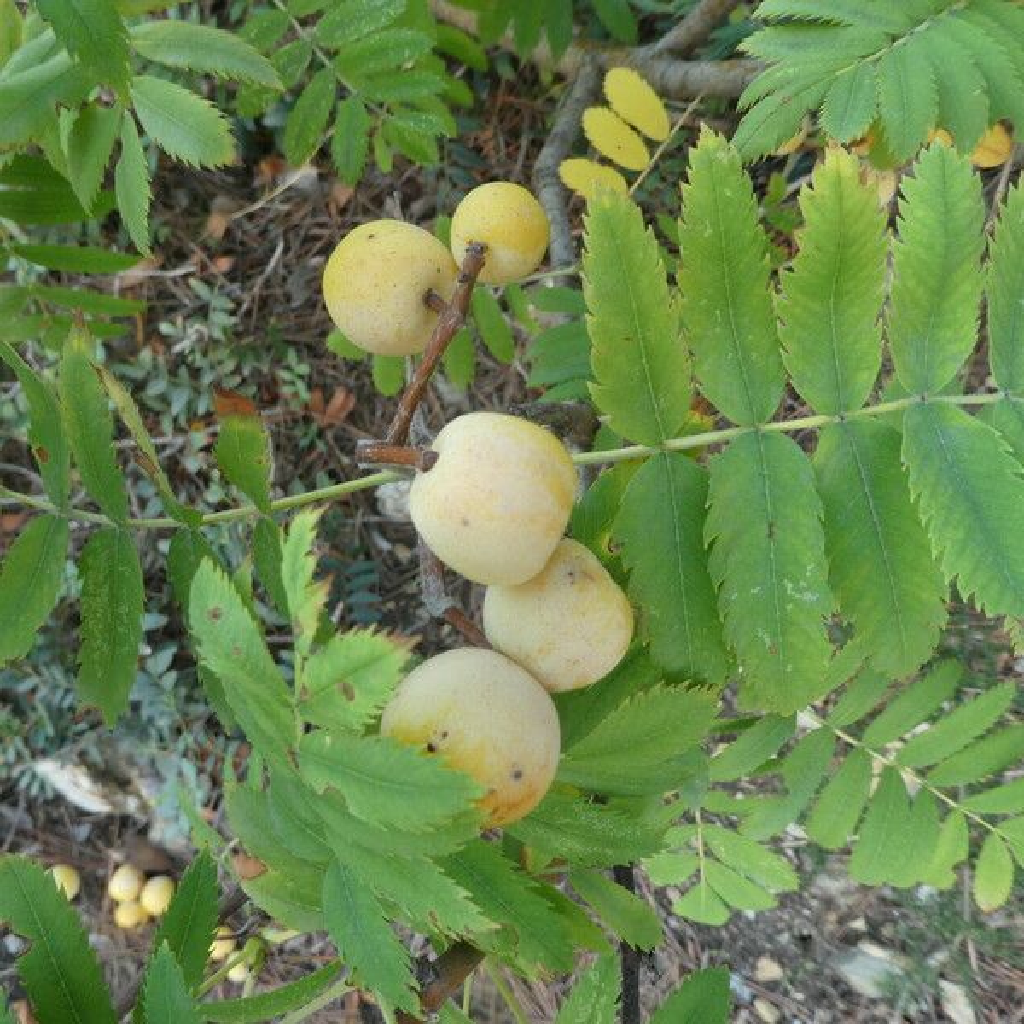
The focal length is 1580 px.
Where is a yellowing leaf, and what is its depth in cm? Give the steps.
Pixel: (637, 103)
Endpoints: (608, 72), (666, 137)
Apparent size = sqrt((666 - 608)^2 + (137 - 72)^2) = 87 px
Real size ≈ 2.0 cm
Depth = focal length * real size / apparent size = 1580 * 2.0 / 87 = 36.3 cm
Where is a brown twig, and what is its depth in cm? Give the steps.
Pixel: (437, 343)
Endpoints: (391, 444), (482, 246)
Apparent size = sqrt((482 - 391)^2 + (444 - 246)^2) = 218 px
Real size ≈ 3.4 cm
Depth = focal length * real size / apparent size = 1580 * 3.4 / 218 = 24.6 cm
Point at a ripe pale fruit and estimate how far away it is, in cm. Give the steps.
Pixel: (482, 726)
Endpoints: (413, 669), (550, 784)
Apparent size = sqrt((550 - 413)^2 + (784 - 669)^2) = 179 px
Real size ≈ 2.5 cm
Depth = focal length * real size / apparent size = 1580 * 2.5 / 179 = 22.1 cm
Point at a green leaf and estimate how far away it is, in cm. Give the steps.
Pixel: (727, 285)
Endpoints: (707, 132), (744, 422)
Apparent size = sqrt((744 - 707)^2 + (422 - 132)^2) = 292 px
Real size ≈ 4.5 cm
Depth = focal length * real size / apparent size = 1580 * 4.5 / 292 = 24.3 cm
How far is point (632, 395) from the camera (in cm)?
24.5
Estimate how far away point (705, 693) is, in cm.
24.1
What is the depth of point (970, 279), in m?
0.234
